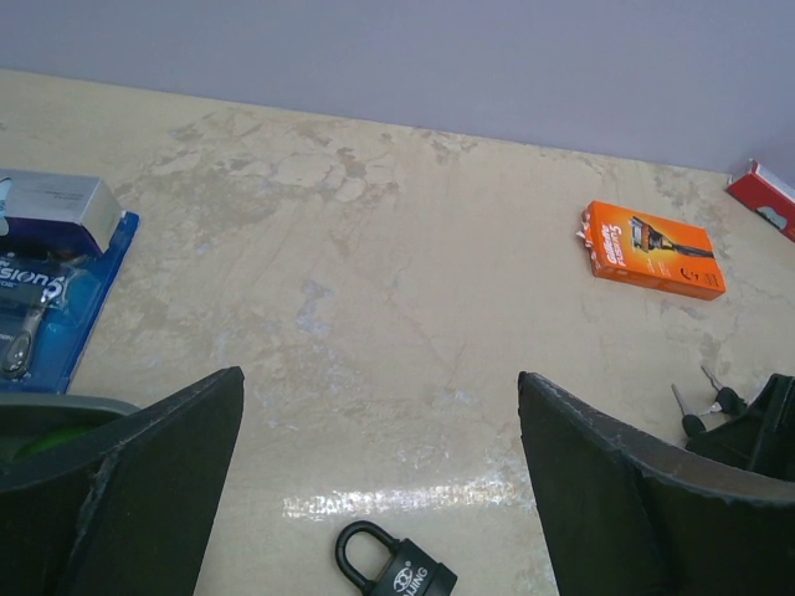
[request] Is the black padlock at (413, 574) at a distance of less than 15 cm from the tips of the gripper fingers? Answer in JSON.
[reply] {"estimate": false}
